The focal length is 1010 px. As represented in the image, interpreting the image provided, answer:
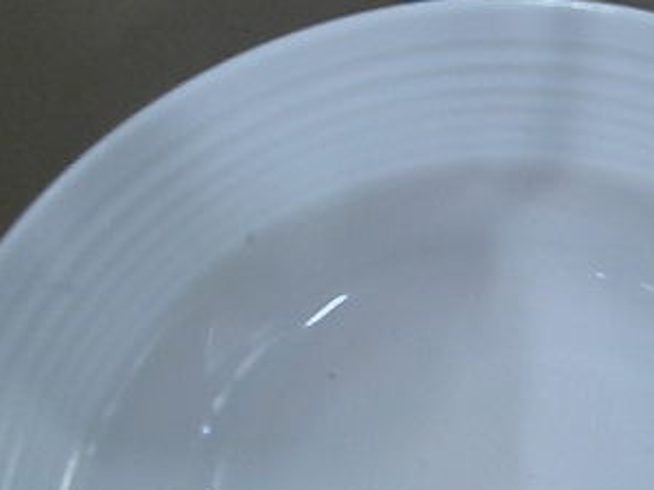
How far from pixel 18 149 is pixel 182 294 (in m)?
0.054

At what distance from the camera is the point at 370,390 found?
20.1 centimetres

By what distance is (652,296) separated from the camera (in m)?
0.194

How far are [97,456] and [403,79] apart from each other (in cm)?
8.8

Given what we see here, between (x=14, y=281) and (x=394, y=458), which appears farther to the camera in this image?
(x=394, y=458)

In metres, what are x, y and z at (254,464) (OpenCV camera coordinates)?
(-0.014, 0.043, 0.203)

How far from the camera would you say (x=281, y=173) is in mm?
179

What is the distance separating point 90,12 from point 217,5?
0.083 feet

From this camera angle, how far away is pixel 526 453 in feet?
0.662

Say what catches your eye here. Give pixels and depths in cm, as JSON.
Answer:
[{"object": "white ridged plate", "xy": [493, 320], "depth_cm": 19.8}]

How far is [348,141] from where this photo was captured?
0.582 ft

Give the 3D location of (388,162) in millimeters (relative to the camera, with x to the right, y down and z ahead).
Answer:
(11, -15, 180)

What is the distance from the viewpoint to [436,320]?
0.649 ft

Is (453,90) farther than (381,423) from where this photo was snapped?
No

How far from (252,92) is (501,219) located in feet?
0.168

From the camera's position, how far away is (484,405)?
7.94 inches

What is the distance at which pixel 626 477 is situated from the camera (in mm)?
201
